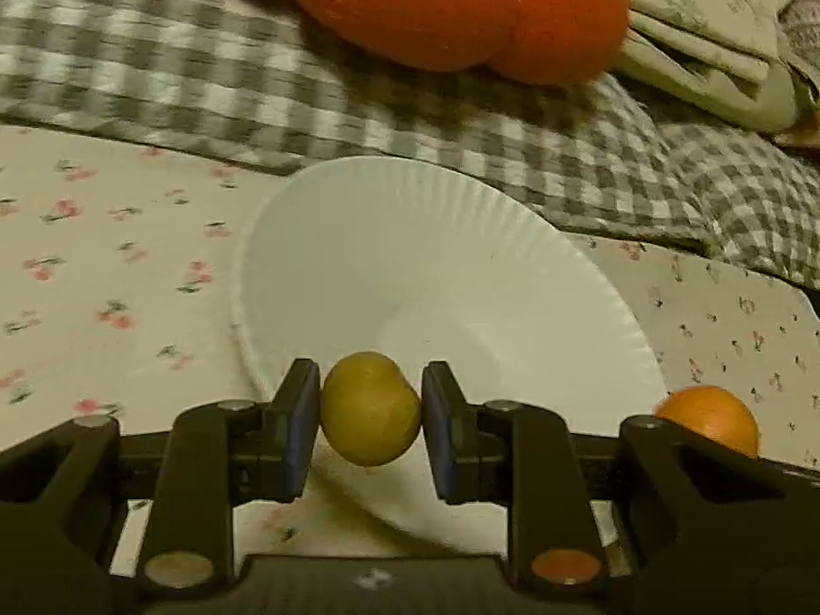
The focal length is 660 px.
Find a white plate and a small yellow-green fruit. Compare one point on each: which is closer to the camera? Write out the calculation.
White plate: at (402, 259), depth ≈ 32.9 cm
Small yellow-green fruit: at (368, 398), depth ≈ 13.5 cm
Compare the depths: 13.5 < 32.9
Closer: small yellow-green fruit
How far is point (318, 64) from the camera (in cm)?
37.8
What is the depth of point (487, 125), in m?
0.417
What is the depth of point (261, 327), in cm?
23.7
